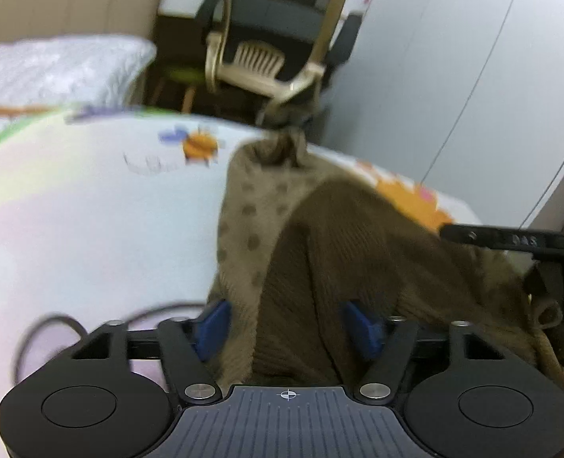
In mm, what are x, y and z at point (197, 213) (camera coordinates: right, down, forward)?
(-67, -12, 229)

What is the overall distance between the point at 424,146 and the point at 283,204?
0.928 metres

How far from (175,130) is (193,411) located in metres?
0.304

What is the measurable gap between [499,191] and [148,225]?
0.860m

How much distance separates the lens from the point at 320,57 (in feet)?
3.038

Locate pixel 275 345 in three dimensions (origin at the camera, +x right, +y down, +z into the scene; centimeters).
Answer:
(-0.3, 5.2, 12.6)

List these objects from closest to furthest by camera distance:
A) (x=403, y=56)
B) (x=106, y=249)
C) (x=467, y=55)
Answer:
(x=106, y=249), (x=467, y=55), (x=403, y=56)

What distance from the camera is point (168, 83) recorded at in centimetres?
134.4

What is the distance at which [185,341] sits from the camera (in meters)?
0.084

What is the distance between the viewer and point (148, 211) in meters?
0.214

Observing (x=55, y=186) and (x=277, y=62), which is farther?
(x=277, y=62)

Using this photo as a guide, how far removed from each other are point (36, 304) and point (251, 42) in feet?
3.717

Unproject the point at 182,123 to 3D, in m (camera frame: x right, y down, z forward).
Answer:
(-0.114, -0.122, 0.316)

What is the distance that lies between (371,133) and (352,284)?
1.176 metres

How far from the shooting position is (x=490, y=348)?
0.071 m

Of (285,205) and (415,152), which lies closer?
(285,205)

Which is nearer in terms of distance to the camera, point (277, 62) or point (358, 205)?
point (358, 205)

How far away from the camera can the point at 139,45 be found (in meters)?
0.751

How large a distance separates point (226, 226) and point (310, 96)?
1.012 meters

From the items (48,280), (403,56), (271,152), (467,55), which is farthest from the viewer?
(403,56)

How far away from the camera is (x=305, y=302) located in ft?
0.490

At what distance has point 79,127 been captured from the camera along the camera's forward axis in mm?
261

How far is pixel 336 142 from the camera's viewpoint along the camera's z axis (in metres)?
1.416
